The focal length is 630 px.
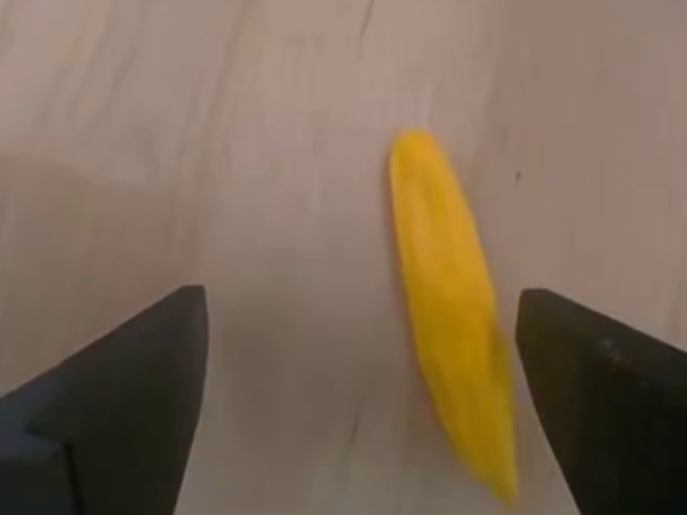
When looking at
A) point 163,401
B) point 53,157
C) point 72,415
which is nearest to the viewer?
point 72,415

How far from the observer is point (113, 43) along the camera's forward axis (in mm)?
114

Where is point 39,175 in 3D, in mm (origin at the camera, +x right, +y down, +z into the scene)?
(-57, -15, 113)

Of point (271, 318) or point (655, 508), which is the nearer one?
point (655, 508)

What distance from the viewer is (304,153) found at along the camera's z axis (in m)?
0.122

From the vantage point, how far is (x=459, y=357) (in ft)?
0.382

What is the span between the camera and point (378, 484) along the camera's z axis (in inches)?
4.99

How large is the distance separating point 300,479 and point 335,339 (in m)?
0.028

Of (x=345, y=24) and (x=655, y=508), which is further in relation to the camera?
(x=345, y=24)

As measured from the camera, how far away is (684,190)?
0.136m

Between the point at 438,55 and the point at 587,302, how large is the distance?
5.9cm

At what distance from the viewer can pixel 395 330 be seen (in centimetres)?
12.6

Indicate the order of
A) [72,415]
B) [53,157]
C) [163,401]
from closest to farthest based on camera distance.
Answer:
[72,415]
[163,401]
[53,157]

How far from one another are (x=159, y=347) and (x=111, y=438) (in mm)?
16

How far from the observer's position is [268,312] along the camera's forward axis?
121 millimetres

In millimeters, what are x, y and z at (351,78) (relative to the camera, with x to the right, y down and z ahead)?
(1, -35, 122)

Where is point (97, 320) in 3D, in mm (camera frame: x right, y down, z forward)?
(-46, 12, 116)

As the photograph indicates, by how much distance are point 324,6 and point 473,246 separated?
0.179ft

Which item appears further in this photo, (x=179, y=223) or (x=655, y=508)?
(x=179, y=223)

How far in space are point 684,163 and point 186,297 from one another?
4.16 inches

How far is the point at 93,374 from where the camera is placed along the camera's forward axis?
70 mm

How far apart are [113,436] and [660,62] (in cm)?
12.8

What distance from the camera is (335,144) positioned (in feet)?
0.402
